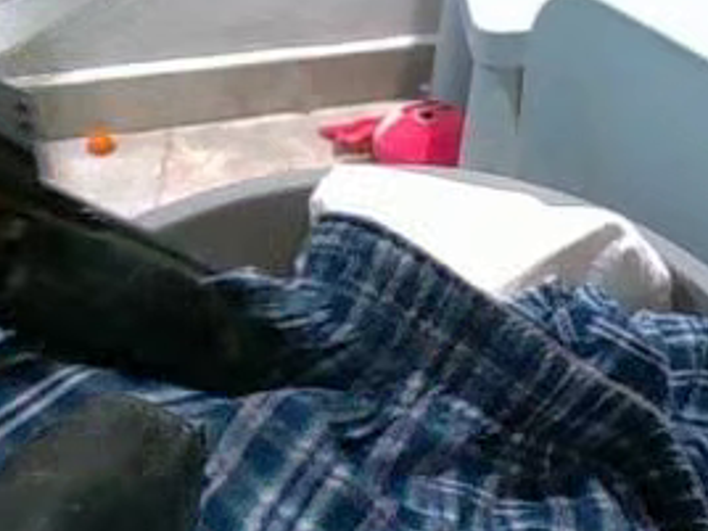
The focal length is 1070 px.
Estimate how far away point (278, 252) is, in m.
0.444
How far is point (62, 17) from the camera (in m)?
0.202
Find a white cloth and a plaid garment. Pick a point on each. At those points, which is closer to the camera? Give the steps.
White cloth: at (513, 241), depth ≈ 37.6 cm
Plaid garment: at (471, 505), depth ≈ 30.7 cm
Compare the depths: 30.7 < 37.6
Closer: plaid garment
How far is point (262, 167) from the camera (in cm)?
125.9
